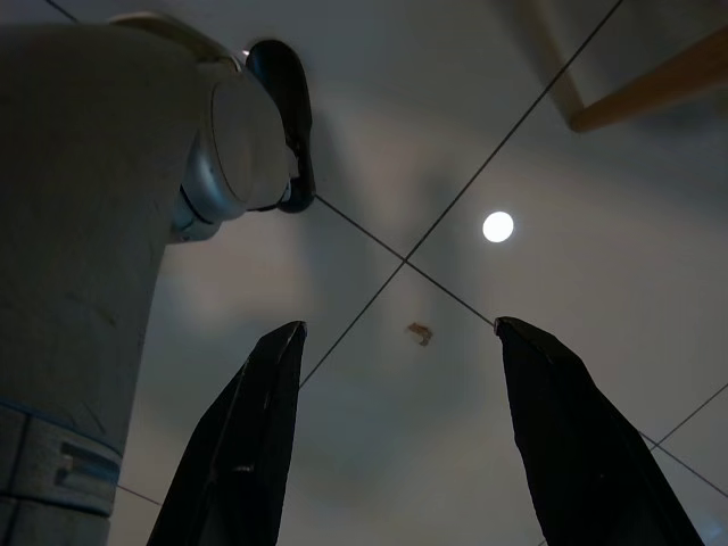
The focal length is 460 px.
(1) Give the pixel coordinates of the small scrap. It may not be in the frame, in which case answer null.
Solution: (x=419, y=332)
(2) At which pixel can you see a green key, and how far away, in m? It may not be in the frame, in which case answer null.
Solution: null
